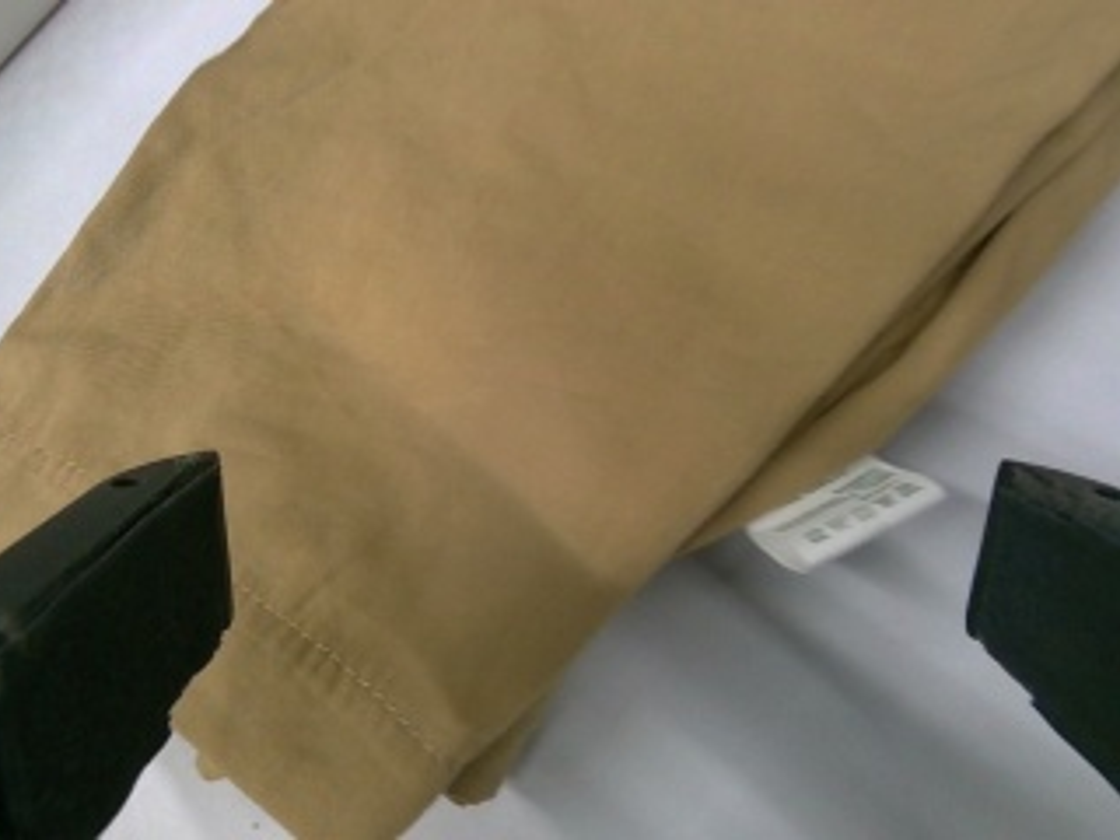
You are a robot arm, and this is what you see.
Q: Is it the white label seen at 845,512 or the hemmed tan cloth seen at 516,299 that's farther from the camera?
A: the hemmed tan cloth
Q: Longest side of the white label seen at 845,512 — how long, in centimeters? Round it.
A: 3 cm
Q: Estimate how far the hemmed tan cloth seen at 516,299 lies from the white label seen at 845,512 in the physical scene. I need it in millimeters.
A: 67 mm
